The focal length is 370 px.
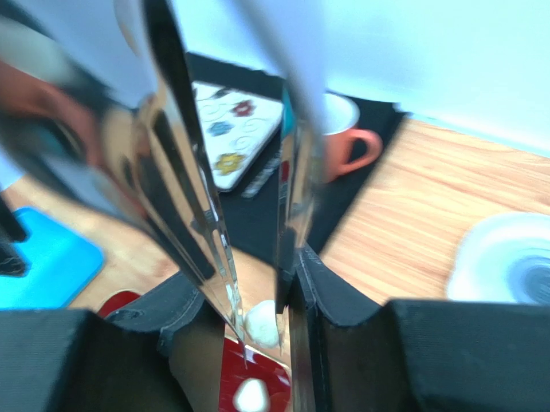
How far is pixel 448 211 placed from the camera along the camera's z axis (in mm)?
496

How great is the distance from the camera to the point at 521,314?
36 mm

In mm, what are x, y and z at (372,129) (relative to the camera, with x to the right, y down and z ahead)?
(151, -119, 582)

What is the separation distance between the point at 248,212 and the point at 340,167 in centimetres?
14.0

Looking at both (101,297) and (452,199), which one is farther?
(452,199)

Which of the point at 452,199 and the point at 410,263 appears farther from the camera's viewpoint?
the point at 452,199

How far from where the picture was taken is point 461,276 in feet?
1.36

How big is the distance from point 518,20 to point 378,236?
1.102 feet

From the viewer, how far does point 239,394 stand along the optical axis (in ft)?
1.17

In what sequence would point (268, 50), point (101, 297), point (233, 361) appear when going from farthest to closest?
1. point (268, 50)
2. point (101, 297)
3. point (233, 361)

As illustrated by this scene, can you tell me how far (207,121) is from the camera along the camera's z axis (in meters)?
0.62

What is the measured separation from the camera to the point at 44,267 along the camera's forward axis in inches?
18.33

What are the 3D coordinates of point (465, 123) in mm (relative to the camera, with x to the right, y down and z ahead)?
(310, -135, 615)

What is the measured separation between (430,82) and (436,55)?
0.05 meters

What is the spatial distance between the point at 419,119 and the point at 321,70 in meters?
0.20

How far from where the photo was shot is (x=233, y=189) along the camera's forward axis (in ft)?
1.72

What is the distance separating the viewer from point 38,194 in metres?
0.55
